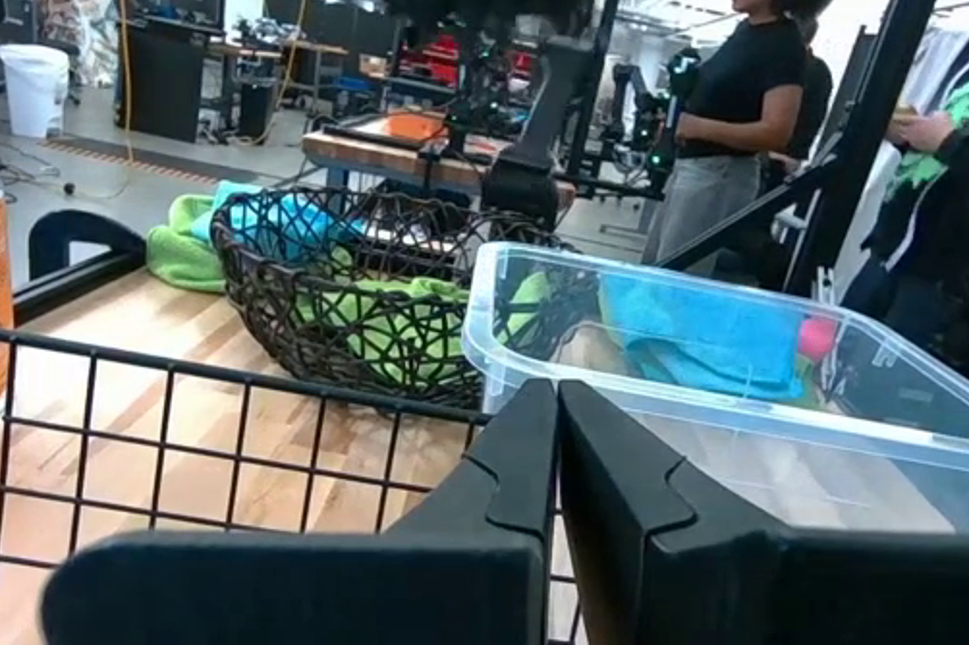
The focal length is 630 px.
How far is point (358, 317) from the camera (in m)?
0.45
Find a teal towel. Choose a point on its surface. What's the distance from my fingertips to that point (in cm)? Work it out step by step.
Where the fingertips would meet: at (561, 411), depth ≈ 11.0 cm
Teal towel: at (707, 342), depth ≈ 42.6 cm
Forward = object depth − fingertip depth = 42.6 − 11.0 = 31.6 cm
Right of the fingertips ≈ 12.9 cm
Down from the fingertips ≈ 0.8 cm
Total distance = √(forward² + right² + down²) = √(31.6² + 12.9² + 0.8²) = 34.1 cm
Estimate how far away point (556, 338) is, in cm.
42.6
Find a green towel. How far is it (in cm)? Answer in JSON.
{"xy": [184, 261], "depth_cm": 61.2}
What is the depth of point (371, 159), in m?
1.79
